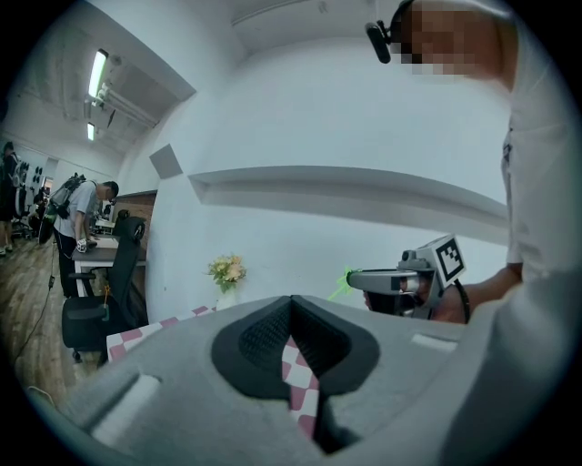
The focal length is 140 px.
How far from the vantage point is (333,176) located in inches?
20.91

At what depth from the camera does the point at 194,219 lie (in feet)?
2.74

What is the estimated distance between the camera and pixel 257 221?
70.8 centimetres

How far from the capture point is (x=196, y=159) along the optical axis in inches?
28.14

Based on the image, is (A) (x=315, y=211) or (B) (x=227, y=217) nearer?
(A) (x=315, y=211)

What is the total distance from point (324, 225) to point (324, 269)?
0.20 metres

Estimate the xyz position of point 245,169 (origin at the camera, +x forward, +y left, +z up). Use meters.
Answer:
(0.594, 0.218, 0.292)

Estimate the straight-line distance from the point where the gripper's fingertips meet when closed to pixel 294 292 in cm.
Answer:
55.0

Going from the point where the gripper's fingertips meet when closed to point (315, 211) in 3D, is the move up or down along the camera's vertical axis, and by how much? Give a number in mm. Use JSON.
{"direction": "up", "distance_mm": 147}

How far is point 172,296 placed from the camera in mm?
696

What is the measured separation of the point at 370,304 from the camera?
207mm

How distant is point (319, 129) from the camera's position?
48.9 cm

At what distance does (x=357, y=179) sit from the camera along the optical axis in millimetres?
517

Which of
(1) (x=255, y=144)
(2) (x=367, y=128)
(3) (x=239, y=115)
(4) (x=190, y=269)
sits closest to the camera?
(2) (x=367, y=128)

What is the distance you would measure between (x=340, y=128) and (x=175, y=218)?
1.01 m

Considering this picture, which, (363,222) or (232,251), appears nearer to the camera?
(363,222)

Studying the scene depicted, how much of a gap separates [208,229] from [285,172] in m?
0.62

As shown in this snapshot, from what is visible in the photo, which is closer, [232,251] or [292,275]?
[292,275]

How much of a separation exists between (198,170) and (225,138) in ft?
0.80

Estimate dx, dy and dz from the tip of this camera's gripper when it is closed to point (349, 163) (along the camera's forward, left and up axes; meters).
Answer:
(0.329, -0.199, 0.298)

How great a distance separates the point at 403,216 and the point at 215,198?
3.456 ft

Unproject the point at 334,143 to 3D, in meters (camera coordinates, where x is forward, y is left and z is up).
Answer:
(0.464, -0.165, 0.342)

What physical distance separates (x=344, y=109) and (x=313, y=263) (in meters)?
0.71

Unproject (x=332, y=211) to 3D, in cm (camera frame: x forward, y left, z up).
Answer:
(60.3, -18.5, 9.2)

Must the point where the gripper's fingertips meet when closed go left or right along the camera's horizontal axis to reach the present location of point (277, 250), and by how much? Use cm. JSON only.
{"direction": "left", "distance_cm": 7.4}

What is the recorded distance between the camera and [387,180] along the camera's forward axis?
0.46 metres

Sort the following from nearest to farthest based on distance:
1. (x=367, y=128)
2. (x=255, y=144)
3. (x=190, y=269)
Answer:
(x=367, y=128), (x=255, y=144), (x=190, y=269)
